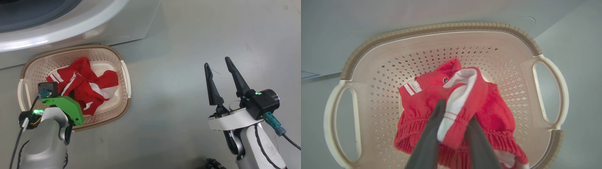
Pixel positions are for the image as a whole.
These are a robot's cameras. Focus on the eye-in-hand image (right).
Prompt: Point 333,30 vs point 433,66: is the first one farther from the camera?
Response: no

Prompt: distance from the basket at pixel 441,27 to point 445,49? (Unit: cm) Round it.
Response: about 4cm

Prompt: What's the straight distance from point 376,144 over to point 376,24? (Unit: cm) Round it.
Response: about 16cm

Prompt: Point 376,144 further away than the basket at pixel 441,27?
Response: yes

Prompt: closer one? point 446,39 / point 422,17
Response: point 422,17

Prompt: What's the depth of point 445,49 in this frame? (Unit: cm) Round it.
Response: about 18cm

